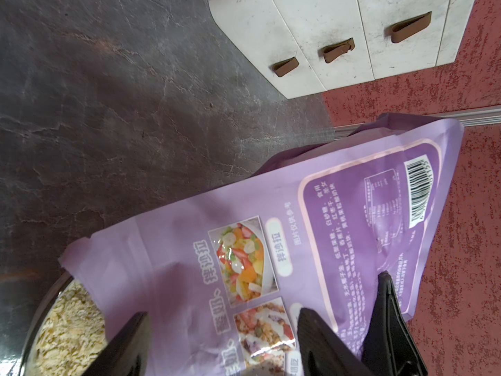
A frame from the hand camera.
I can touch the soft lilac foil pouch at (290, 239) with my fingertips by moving 3.5cm to the right, 1.1cm up and 3.6cm forward.
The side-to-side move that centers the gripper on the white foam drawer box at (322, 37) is 12.8cm to the right.
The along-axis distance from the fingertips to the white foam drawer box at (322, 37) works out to 29.2cm.
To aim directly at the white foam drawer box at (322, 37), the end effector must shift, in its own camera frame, up.
